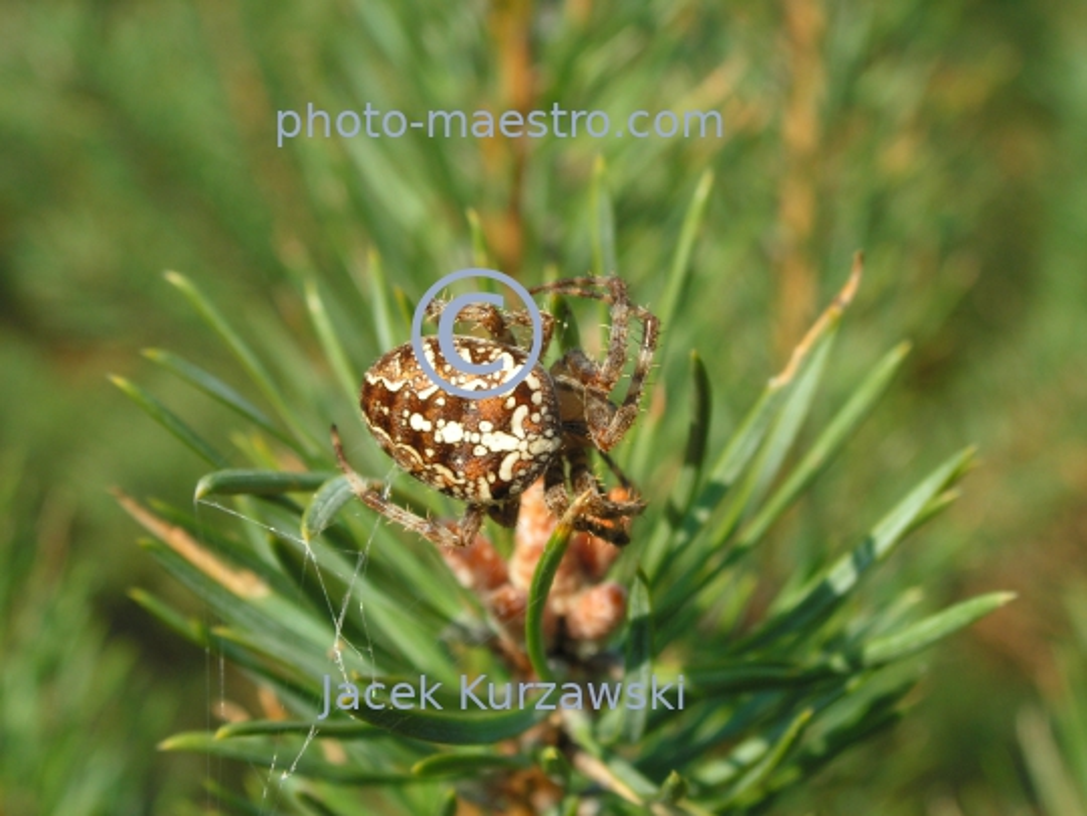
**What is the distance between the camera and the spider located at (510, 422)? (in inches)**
3.9 inches.

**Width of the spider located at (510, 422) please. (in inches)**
Roughly 0.6 inches.

